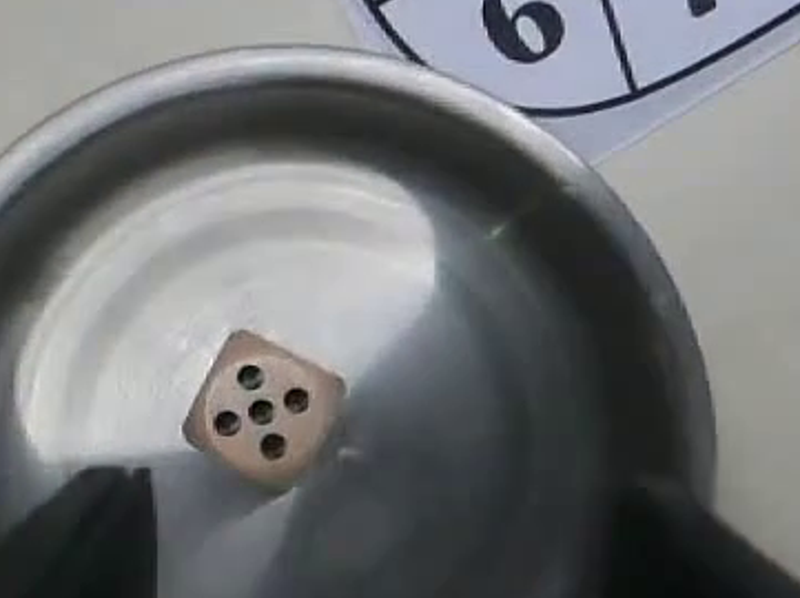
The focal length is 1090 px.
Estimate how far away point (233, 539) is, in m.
0.271
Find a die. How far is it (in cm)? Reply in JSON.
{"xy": [262, 417], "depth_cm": 24.7}
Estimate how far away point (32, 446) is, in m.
0.264
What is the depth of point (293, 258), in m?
0.277
